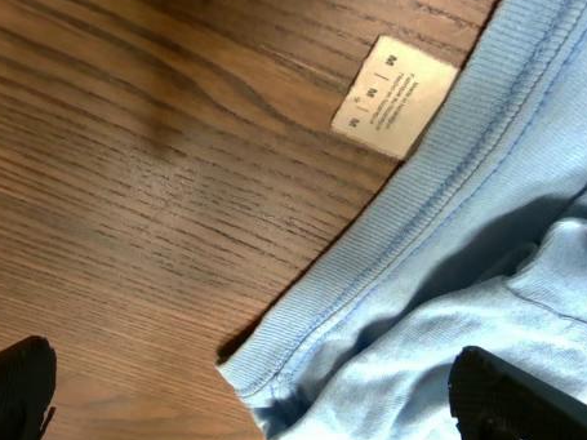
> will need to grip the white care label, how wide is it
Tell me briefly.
Around 23 mm, I'd say.
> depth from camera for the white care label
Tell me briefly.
Around 104 mm.
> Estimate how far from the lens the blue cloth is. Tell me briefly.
The blue cloth sits about 129 mm away.
